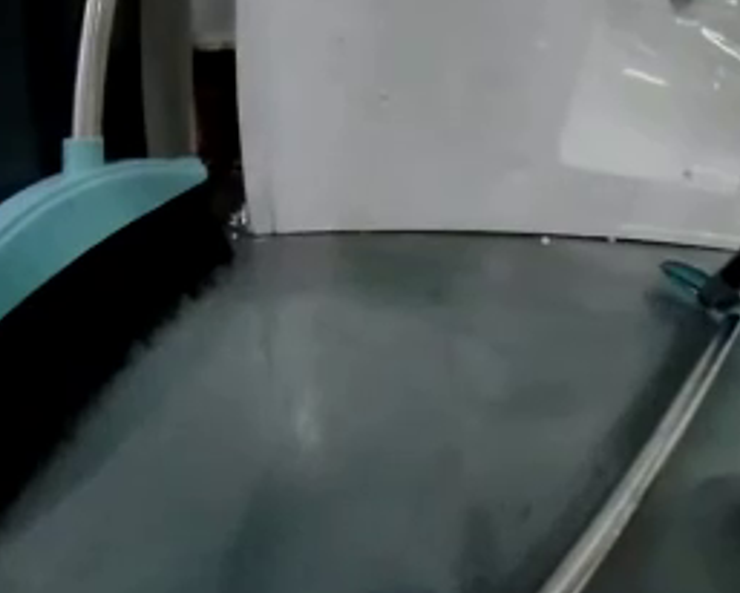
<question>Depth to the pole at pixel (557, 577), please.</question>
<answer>15.9 centimeters</answer>
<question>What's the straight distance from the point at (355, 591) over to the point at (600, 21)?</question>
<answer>45.4 centimeters</answer>
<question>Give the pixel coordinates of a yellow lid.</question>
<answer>I can't spot any yellow lid.</answer>
